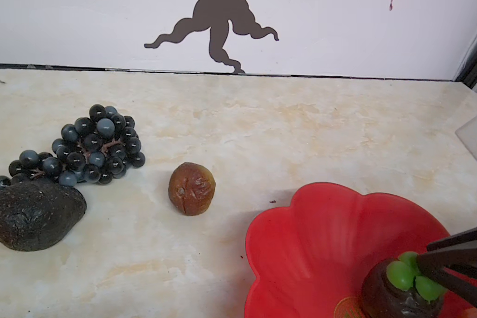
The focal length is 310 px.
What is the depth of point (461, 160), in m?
0.486
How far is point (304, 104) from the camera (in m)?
0.533
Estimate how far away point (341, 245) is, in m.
0.329
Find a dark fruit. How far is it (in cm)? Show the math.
Position in the image: (191, 185)
Edges: (186, 214), (196, 164)
Size in the image = sqrt((196 - 186)^2 + (214 - 164)^2) = 51 px
Physical size: about 5.0 cm
Distance = focal length * physical size / size in the image = 310 * 5.0 / 51 = 30.4 cm
